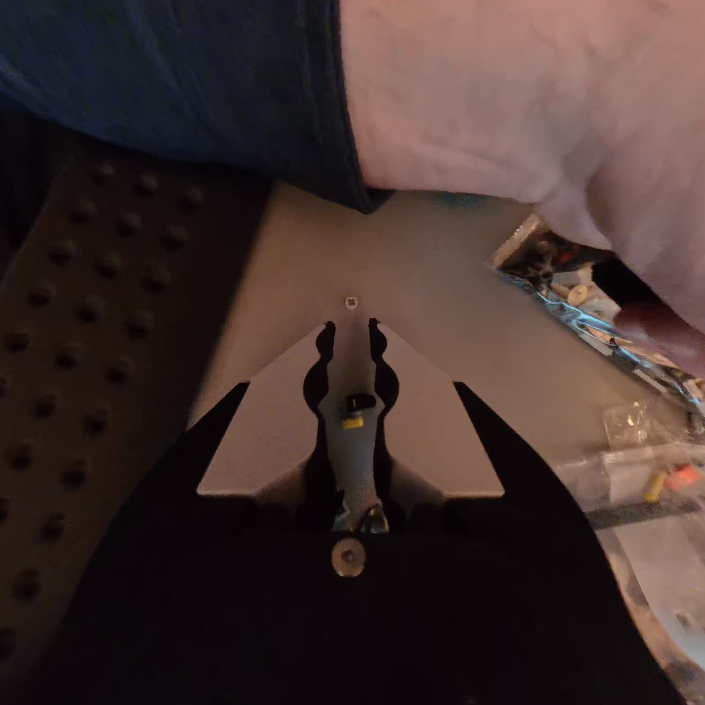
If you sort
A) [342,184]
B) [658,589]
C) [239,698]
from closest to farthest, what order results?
[239,698] → [342,184] → [658,589]

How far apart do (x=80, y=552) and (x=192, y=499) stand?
11.1 centimetres

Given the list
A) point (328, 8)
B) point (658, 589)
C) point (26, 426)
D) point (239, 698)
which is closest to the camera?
point (239, 698)

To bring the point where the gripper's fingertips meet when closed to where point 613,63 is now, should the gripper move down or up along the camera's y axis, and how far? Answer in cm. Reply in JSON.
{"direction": "up", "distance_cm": 3.3}

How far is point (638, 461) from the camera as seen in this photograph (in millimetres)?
180

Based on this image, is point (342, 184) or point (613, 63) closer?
point (613, 63)

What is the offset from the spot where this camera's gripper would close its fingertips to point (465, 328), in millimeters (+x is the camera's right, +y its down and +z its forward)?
(70, 0, 31)

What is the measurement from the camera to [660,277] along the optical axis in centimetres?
6.2

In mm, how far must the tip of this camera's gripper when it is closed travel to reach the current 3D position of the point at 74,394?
128

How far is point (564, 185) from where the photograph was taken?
7.1 centimetres

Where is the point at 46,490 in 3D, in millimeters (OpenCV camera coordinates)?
(-126, 57, 122)

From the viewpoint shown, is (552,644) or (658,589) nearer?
(552,644)

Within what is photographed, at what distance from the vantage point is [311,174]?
4.09 inches

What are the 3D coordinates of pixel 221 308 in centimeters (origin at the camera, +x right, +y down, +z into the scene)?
(-6.8, -2.3, 15.4)

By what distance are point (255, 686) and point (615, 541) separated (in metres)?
0.221

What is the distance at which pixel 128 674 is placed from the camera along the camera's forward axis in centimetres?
3.8

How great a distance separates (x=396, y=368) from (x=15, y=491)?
0.163 metres

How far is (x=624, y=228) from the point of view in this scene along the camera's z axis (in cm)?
6.2

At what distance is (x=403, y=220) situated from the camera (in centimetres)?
18.6

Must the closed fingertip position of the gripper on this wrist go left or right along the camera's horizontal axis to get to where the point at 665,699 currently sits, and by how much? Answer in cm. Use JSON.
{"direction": "right", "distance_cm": 4.1}

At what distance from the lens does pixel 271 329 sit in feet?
0.548

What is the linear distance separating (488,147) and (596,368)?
18.2 centimetres

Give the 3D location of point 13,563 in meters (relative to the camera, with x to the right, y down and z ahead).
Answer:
(-0.135, 0.084, 0.117)

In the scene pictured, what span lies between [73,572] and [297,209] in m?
0.201

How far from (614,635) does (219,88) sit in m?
0.150

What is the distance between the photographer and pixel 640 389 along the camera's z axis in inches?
7.59
